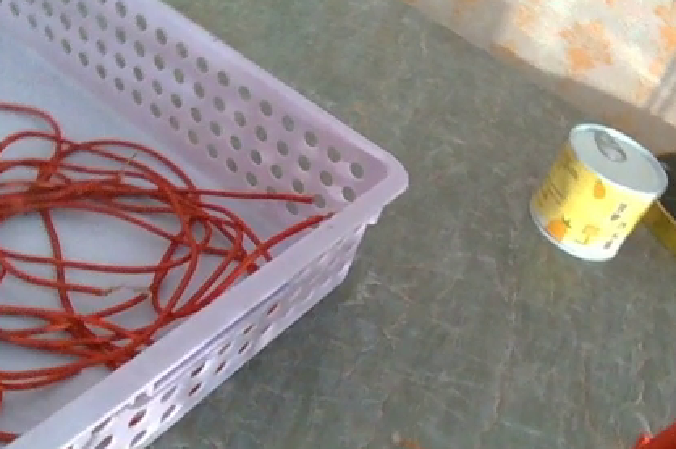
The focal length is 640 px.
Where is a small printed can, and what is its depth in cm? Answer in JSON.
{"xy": [605, 180], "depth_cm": 40.7}
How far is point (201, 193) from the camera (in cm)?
34.9
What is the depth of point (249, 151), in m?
0.341
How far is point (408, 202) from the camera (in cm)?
42.4
